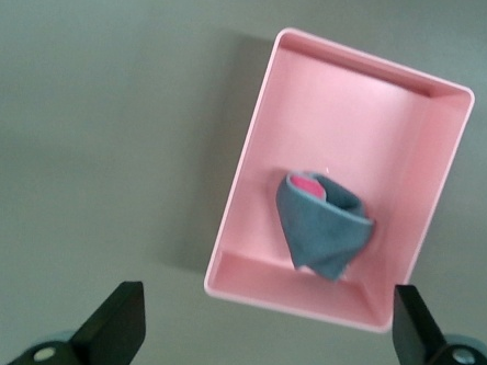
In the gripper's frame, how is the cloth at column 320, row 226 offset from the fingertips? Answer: 1.6 in to the right, 3.8 in down, 14.9 in forward.
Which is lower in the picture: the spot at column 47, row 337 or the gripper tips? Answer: The spot at column 47, row 337.
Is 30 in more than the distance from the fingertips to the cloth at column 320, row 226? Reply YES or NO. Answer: YES.
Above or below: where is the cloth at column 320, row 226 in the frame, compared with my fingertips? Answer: Above.
